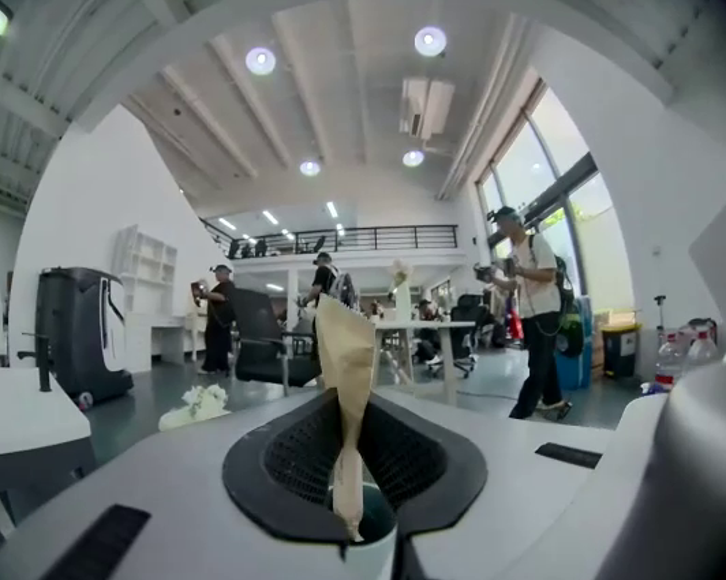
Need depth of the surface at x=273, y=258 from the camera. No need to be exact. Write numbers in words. Eighteen feet
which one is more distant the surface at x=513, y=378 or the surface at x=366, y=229 The surface at x=366, y=229
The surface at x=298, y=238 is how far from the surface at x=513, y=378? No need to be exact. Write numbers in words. Twenty feet
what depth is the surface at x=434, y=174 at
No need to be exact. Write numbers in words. Nineteen feet
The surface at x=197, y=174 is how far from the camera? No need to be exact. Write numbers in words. Fifteen feet
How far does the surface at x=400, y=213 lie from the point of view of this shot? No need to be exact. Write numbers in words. Nineteen feet
